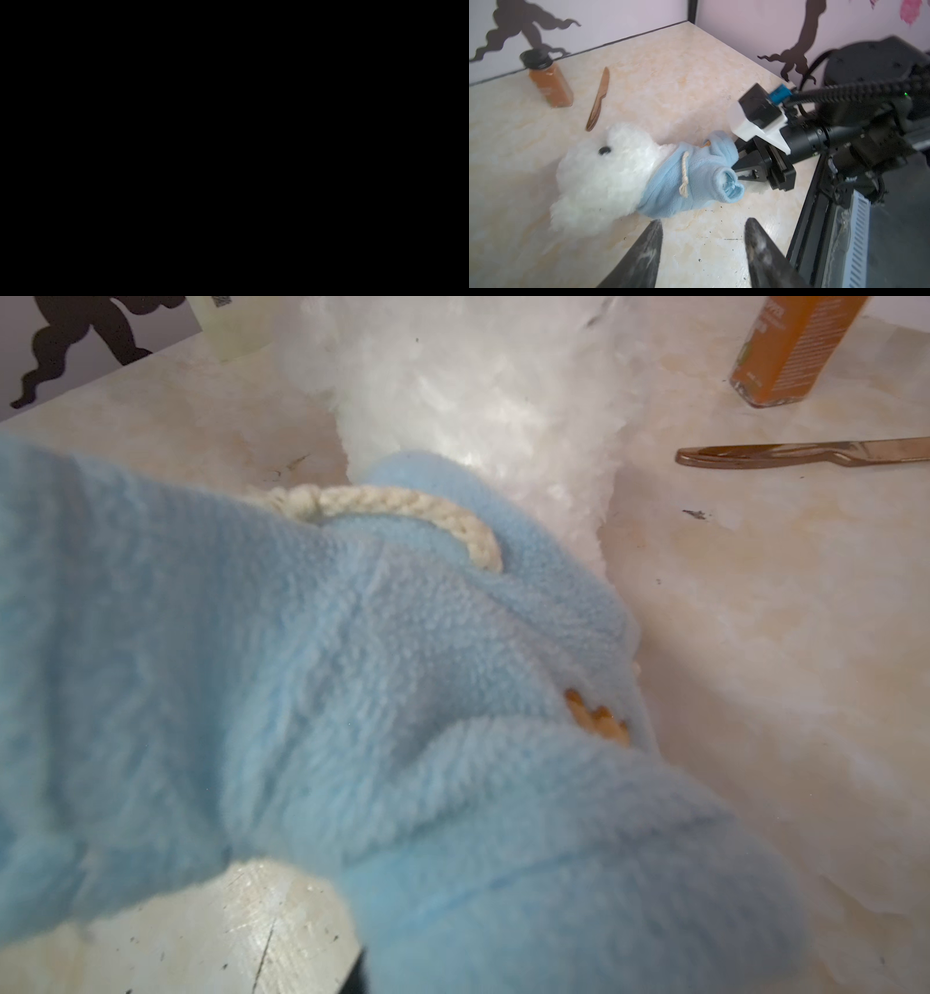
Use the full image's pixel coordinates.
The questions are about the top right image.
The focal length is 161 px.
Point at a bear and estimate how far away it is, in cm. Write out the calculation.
Location: (599, 174)
Edge pixels: (558, 189), (737, 150)
Apparent size = √((737 − 558)² + (189 − 150)²) = 183 px
Physical size ≈ 21.6 cm
Distance = focal length × physical size ÷ apparent size = 161 × 21.6 ÷ 183 = 19.0 cm
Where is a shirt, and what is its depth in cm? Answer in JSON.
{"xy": [694, 174], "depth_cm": 18.7}
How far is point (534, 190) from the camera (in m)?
0.27
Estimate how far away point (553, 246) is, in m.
0.24
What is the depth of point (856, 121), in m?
0.18
